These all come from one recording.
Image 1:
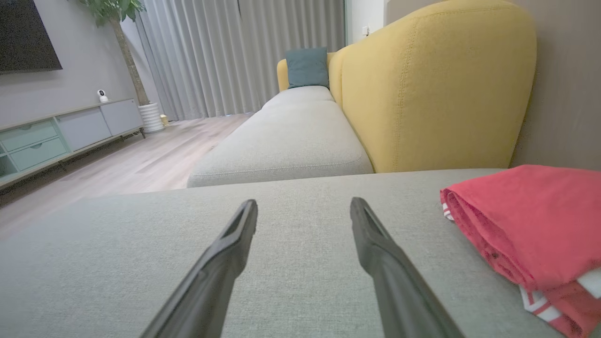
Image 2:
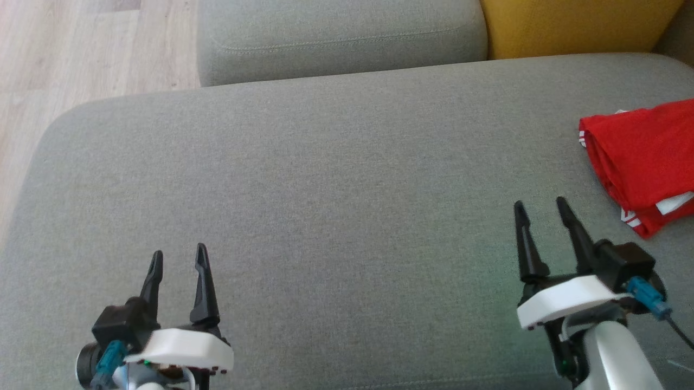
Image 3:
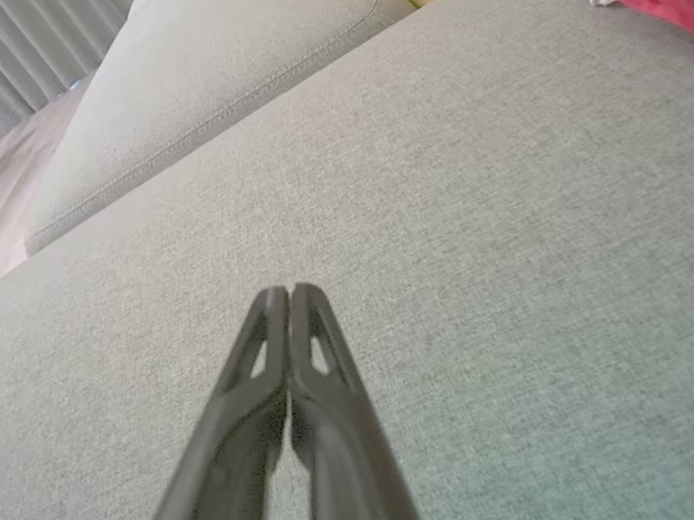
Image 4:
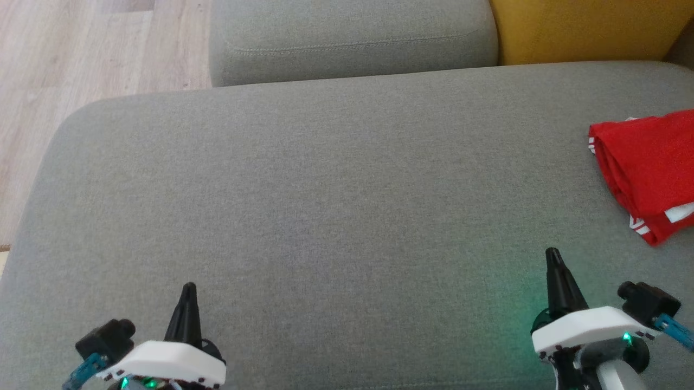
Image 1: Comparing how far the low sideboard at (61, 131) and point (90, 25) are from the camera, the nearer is the low sideboard at (61, 131).
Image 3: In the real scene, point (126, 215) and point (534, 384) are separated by 0.3 meters, point to point.
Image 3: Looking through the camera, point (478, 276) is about 0.2 meters away.
